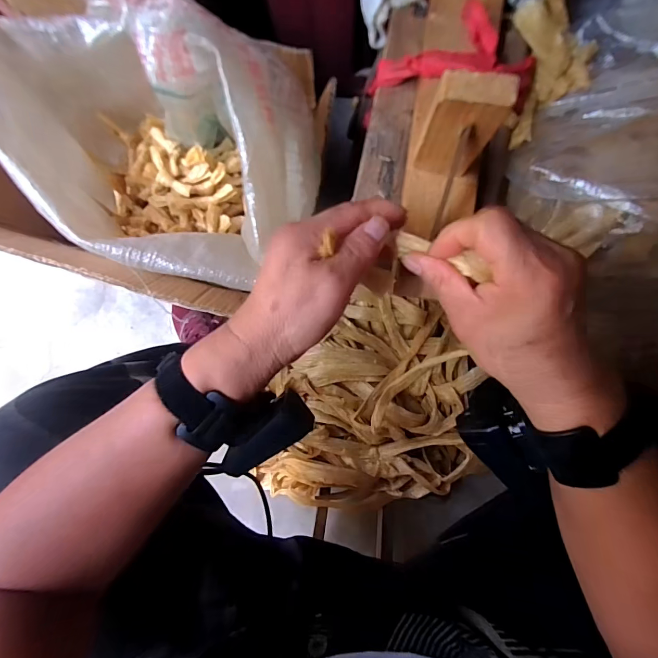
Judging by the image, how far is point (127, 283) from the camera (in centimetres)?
42.1

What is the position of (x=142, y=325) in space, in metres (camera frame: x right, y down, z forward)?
(-0.360, -0.009, 0.704)

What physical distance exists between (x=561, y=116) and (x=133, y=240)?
0.391 metres

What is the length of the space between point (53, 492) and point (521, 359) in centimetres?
26.7

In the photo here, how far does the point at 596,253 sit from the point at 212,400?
333mm

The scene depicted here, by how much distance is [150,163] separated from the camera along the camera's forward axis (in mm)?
454

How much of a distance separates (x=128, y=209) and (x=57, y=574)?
0.499m

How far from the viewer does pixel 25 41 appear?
14.09 inches

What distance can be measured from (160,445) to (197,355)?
0.181 feet

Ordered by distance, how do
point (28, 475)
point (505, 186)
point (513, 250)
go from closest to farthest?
point (513, 250), point (28, 475), point (505, 186)

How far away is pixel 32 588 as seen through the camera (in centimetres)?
19.0

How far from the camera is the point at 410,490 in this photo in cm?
62.9

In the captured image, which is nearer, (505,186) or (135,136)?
(505,186)

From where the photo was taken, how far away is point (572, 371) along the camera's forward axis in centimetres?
20.3

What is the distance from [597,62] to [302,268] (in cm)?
38.8

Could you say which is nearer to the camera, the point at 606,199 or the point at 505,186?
the point at 606,199

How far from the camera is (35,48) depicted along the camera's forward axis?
366 mm

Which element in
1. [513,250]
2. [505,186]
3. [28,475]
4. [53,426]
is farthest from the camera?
[505,186]

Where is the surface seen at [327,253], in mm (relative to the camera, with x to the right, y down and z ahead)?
(-1, -45, 215)

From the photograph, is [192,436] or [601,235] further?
[601,235]

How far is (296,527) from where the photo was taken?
737 mm

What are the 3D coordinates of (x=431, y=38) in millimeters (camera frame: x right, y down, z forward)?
(91, -260, 319)

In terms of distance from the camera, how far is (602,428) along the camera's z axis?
0.675 ft
